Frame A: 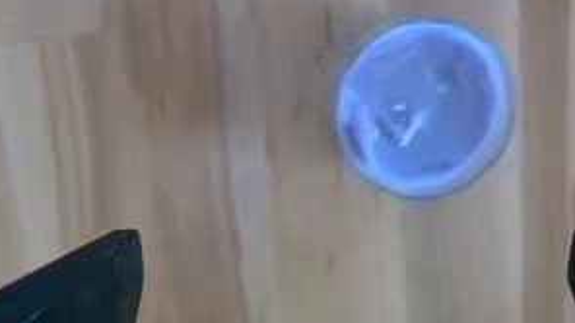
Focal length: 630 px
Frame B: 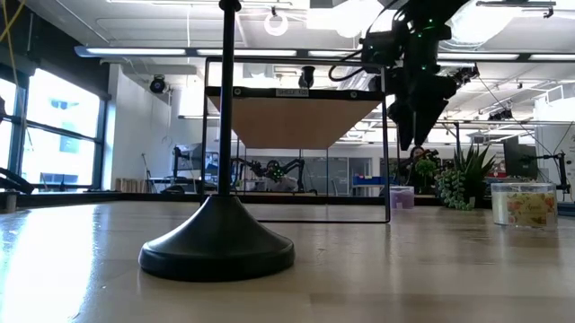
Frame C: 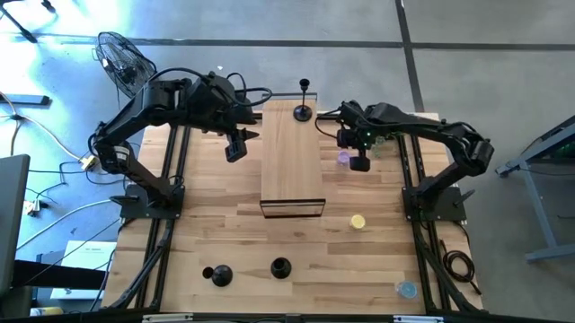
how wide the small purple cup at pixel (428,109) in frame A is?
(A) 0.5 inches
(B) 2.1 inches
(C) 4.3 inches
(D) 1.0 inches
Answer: B
